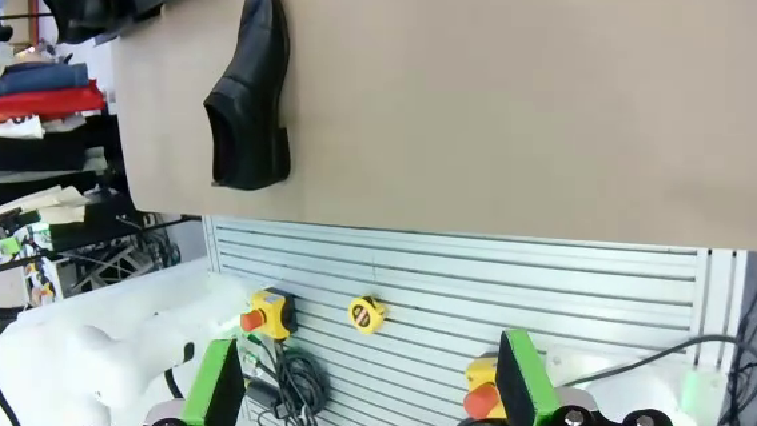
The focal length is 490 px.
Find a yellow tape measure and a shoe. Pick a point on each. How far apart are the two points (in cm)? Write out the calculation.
Yellow tape measure: at (366, 311), depth ≈ 77.5 cm
Shoe: at (250, 140), depth ≈ 57.0 cm
Gap across the image ≈ 28.7 cm
Depth gap = 77.5 - 57.0 = 20.5 cm
Distance = sqrt(gap across the image^2 + depth gap^2) = sqrt(28.7^2 + 20.5^2) = 35.3 cm
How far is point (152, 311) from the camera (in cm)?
200.7
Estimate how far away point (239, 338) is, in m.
0.971
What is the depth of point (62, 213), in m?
1.624
